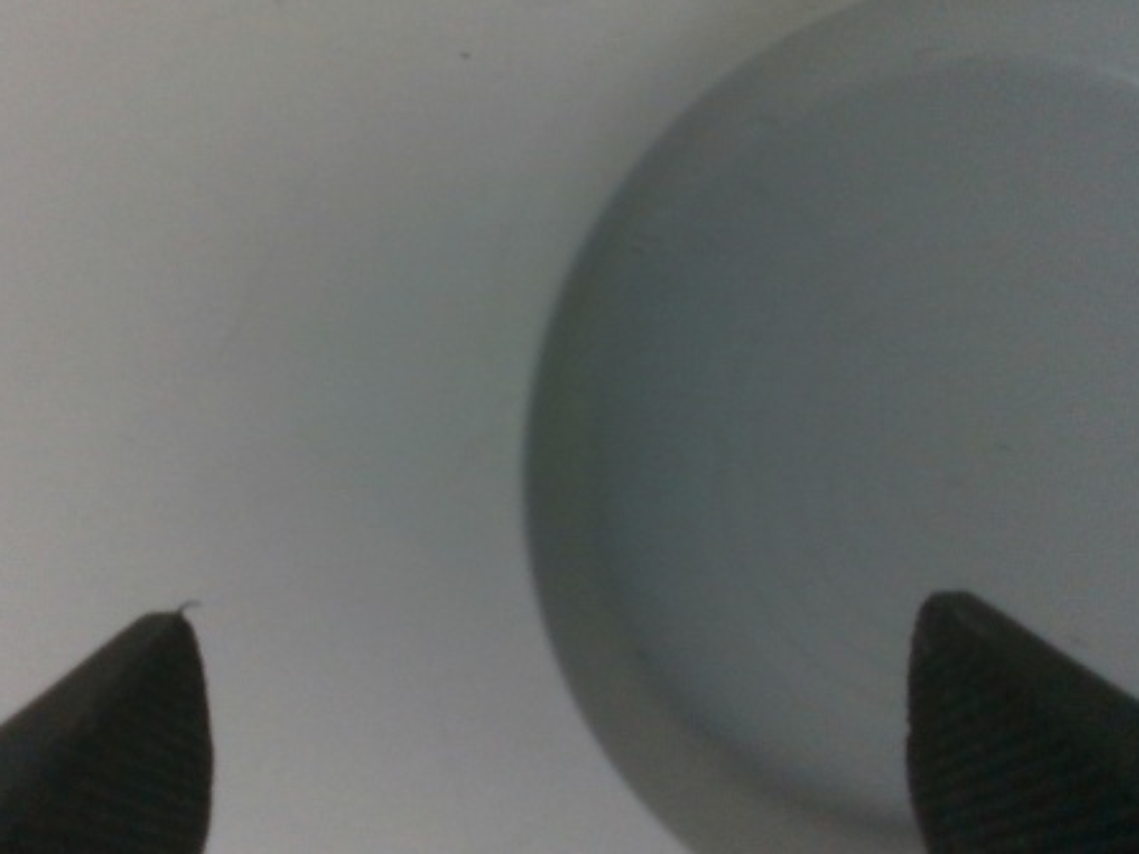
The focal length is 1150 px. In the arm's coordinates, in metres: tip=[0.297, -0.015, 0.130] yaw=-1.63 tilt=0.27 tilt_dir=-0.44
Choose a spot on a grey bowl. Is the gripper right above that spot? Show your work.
Grey bowl: pixel (977, 396)
Where the gripper would land: (482, 488)
Gap right in the picture ≈ 0.099 m
Gap up in the picture ≈ 0.015 m
Picture right, in the arm's axes = (cos(yaw), sin(yaw)) = (cos(-1.63), sin(-1.63)) = (-0.059, -0.998)
Picture up, in the arm's axes = (-sin(yaw), cos(yaw)) = (0.998, -0.059)
Move = gap right · picture right + gap up · picture up = 0.099 · (-0.059, -0.998) + 0.015 · (0.998, -0.059) = (0.009, -0.100) m
Target = tip + move = (0.297, -0.015) + (0.009, -0.100) = (0.306, -0.115) m
Distance to move = √(0.009² + (-0.100)²) = 0.100 m
Lined up (within 0.02 m)? 0.100 ≥ 0.02, so no
